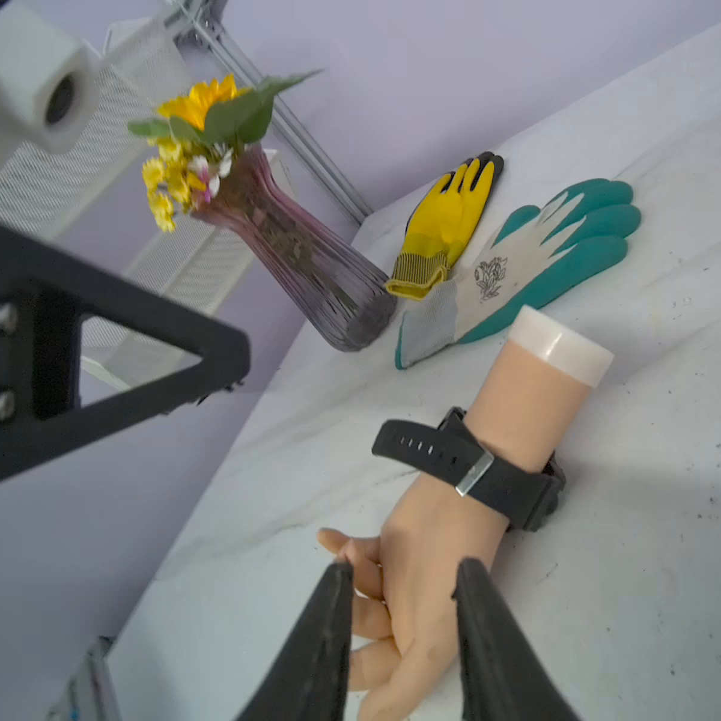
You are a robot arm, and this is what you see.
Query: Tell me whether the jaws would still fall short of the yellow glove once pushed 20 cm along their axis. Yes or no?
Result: Yes.
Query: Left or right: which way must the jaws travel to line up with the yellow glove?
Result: Going by the photo, right.
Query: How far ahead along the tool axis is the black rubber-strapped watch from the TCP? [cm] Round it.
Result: Around 9 cm to go.
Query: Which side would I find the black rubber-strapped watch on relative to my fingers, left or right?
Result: Right.
